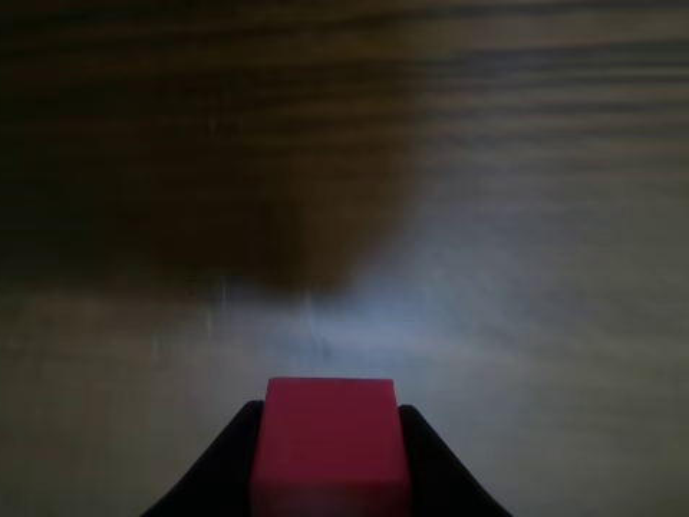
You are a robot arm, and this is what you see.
> Please tell me the depth of the spot at <620, 296> as seen from the camera. (Unit: metres)
Around 0.144 m.
> Where along the depth axis is the spot at <392, 227>, counting from the camera, in metres?
0.132 m.
> Between the red cube located at <330, 430> and the spot at <478, 382>, what's the distance, in metres?
Somewhere around 0.087 m.
> Depth estimate for the red cube located at <330, 430>, please. (Unit: metres)
0.077 m.
> Where along the depth axis is the spot at <478, 382>, counting from the camera, in metres?
The spot at <478, 382> sits about 0.151 m away.
